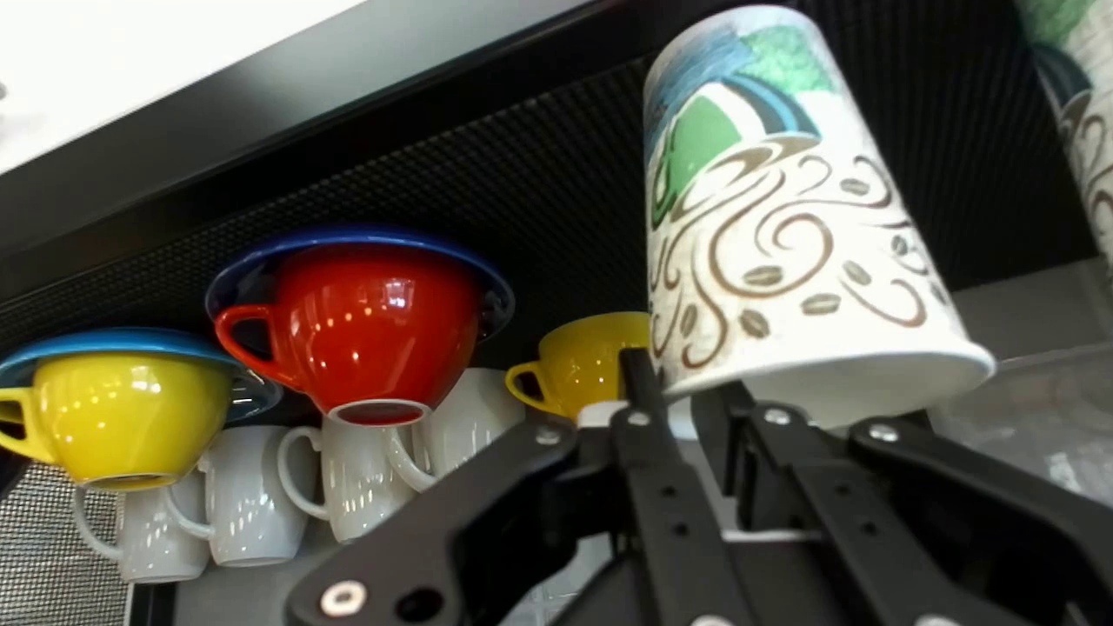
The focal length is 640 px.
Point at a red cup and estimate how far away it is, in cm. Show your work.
Location: (369, 318)
Endpoints: (218, 317), (474, 345)
Size in pixels = sqrt((474 - 218)**2 + (345 - 317)**2) = 258 px
Actual size ~ 10.9 cm
Depth = focal length * actual size / size in pixels = 640 * 10.9 / 258 = 27.0 cm
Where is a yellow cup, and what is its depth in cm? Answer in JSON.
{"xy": [122, 409], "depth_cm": 30.8}
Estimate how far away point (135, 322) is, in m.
0.311
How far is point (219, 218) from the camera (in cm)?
24.7
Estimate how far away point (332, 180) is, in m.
0.234
